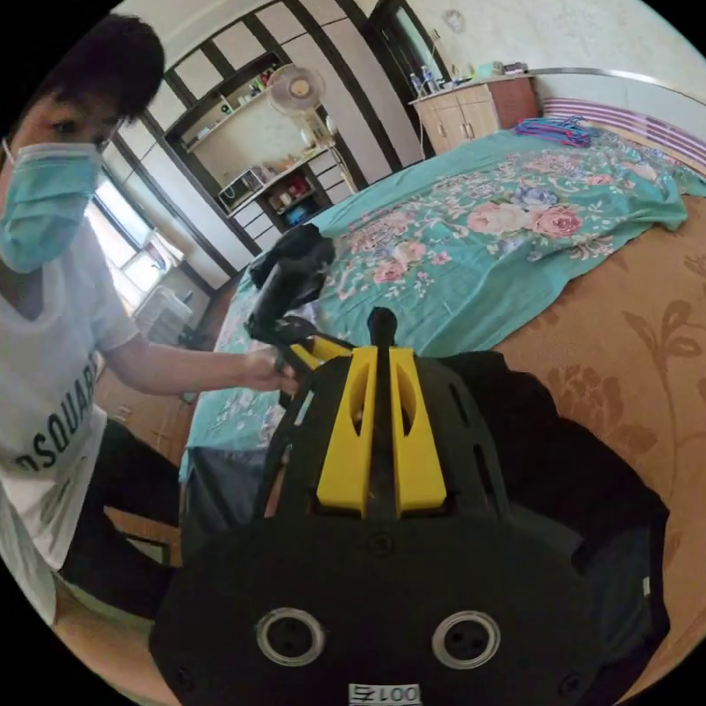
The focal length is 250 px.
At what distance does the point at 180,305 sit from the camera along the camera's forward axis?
2.425 meters

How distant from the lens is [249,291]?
3.250 ft

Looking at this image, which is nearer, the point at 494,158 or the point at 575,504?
the point at 575,504

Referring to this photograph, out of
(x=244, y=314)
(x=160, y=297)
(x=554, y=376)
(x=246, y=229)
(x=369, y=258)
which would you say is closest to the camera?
(x=554, y=376)

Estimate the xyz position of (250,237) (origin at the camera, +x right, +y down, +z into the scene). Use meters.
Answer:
(-1.564, -1.699, 3.300)

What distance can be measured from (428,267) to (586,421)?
15.89 inches

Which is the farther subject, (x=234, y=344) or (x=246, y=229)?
(x=246, y=229)

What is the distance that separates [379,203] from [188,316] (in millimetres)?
2665

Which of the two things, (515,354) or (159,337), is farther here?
(159,337)

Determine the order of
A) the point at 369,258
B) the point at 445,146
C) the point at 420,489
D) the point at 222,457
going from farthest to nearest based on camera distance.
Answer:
the point at 445,146 → the point at 369,258 → the point at 222,457 → the point at 420,489

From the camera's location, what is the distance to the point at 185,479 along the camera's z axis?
47.6 cm

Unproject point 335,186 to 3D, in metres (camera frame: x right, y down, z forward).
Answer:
(-0.291, -2.273, 2.932)

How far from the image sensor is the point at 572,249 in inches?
12.26

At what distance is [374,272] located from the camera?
573 mm

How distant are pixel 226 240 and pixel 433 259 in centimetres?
377.1

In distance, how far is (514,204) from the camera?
46.0 centimetres

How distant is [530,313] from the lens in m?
0.307

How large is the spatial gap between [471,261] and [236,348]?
0.688m

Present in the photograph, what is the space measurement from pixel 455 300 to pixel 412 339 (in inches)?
4.04

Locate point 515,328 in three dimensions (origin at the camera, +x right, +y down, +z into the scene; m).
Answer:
(0.237, -0.036, 0.309)

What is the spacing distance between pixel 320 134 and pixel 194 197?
2.108 metres

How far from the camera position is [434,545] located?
43 millimetres

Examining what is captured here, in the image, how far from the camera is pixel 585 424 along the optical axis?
19.8 centimetres
